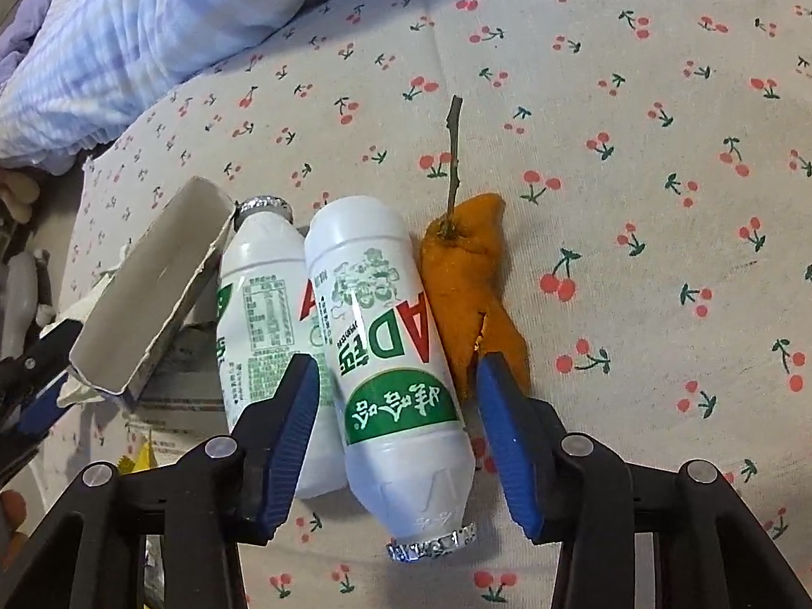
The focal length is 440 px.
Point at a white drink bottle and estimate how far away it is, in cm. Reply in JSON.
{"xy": [410, 460], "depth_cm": 10.4}
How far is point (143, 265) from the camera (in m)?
0.138
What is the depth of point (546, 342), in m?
0.134
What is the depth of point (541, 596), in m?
0.100
